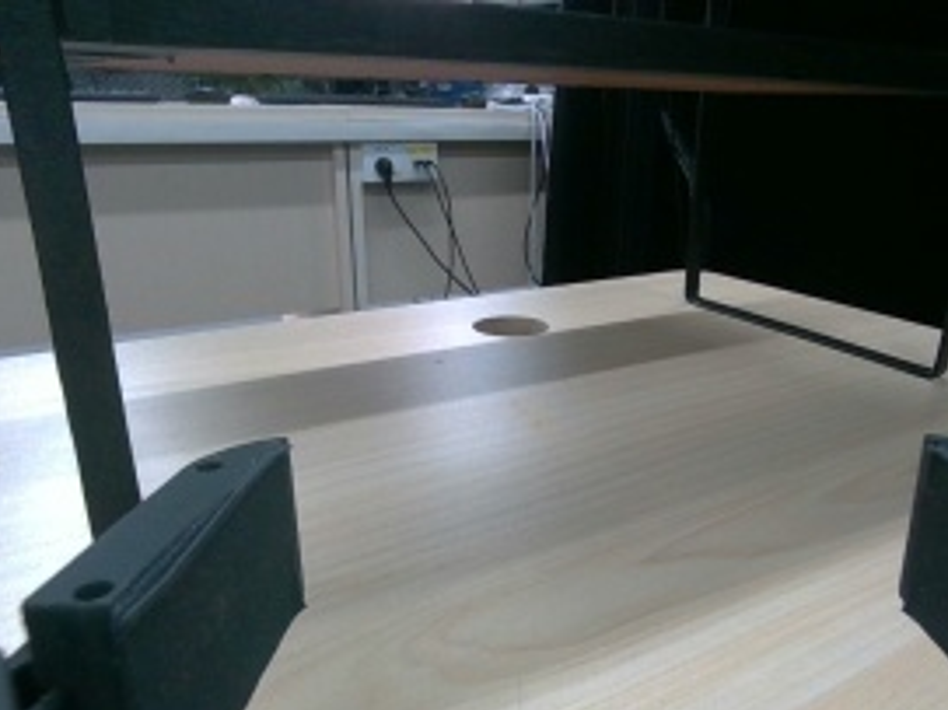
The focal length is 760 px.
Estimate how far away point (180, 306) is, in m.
1.297
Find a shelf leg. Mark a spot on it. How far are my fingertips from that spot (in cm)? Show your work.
Where the fingertips would meet: pixel (607, 472), depth ~ 11.4 cm
Shelf leg: pixel (64, 264), depth ~ 21.9 cm
Forward = object depth - fingertip depth = 21.9 - 11.4 = 10.5 cm
Right of the fingertips ~ -14.9 cm
Down from the fingertips ~ -5.3 cm
Total distance = sqrt(forward**2 + right**2 + down**2) = sqrt(10.5**2 + (-14.9)**2 + (-5.3)**2) = 19.0 cm
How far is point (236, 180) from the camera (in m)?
1.267
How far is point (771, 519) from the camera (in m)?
0.365
